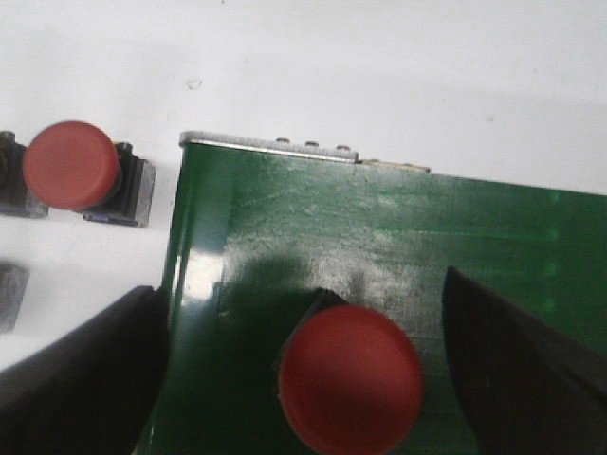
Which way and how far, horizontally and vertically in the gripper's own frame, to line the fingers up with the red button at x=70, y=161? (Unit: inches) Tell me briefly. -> You'd move 3.8 inches left and 0.8 inches up.
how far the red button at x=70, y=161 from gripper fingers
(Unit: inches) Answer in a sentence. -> The gap between the jaw tips and the red button at x=70, y=161 is about 5.5 inches.
